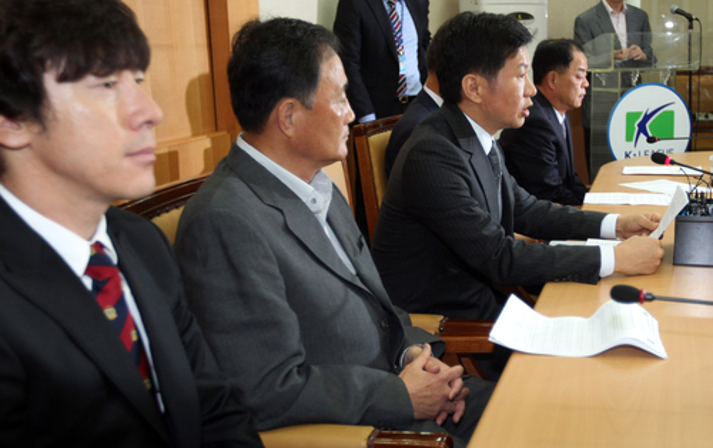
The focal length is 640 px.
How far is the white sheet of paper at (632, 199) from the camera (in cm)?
235.4
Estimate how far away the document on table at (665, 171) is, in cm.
291.0
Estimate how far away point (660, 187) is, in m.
2.570
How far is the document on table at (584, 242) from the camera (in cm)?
182.8
